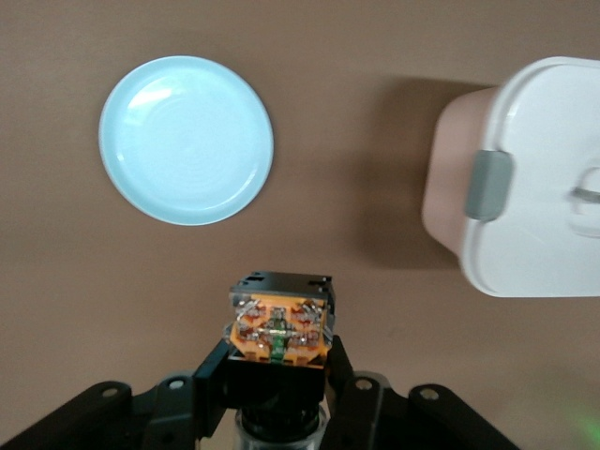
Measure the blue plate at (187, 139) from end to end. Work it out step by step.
True size ≈ 18.9 cm
Opposite edges: (98, 140), (273, 140)
Size in the image = 273 - 98 = 175 px
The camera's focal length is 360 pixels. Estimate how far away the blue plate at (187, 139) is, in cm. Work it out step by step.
Depth = focal length · true size / size in the image = 360 · 18.9 / 175 = 38.9 cm
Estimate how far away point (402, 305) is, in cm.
54.7
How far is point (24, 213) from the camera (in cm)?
41.2
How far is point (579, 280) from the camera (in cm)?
39.9
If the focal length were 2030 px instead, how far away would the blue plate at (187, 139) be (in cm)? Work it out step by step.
Depth = focal length · true size / size in the image = 2030 · 18.9 / 175 = 219.2 cm
